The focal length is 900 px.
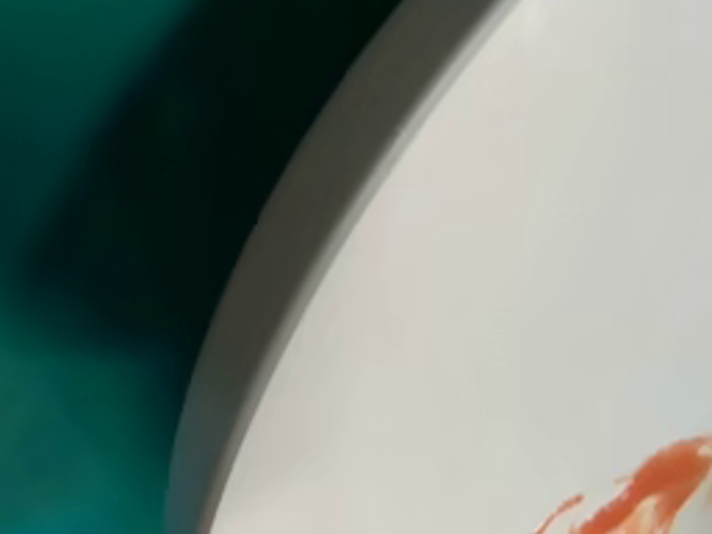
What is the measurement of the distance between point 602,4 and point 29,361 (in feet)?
0.244

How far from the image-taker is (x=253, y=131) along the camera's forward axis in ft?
0.325

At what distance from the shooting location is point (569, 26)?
0.101 m

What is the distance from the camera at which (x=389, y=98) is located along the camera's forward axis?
0.087 meters

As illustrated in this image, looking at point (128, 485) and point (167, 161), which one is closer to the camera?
point (167, 161)

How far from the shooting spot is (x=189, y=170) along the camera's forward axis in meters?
0.097

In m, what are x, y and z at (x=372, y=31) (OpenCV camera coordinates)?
(0.001, -0.025, 0.100)

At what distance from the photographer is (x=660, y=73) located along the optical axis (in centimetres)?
11.6

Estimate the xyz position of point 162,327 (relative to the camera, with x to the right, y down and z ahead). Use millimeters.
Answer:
(-24, 7, 108)

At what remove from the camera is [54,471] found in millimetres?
113

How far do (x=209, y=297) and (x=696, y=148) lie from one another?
0.220 ft

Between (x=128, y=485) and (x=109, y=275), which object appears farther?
(x=128, y=485)

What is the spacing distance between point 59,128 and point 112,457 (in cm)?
5.0

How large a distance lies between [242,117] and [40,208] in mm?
24

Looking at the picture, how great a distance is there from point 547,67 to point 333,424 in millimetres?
48

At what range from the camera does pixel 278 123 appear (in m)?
0.100

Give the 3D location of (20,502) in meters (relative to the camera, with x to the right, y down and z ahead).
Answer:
(-0.044, 0.031, 0.113)

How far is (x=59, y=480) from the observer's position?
11.4 centimetres

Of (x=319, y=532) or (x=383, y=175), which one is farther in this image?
(x=319, y=532)

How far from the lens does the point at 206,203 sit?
101 millimetres

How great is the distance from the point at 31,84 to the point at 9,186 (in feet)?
0.037
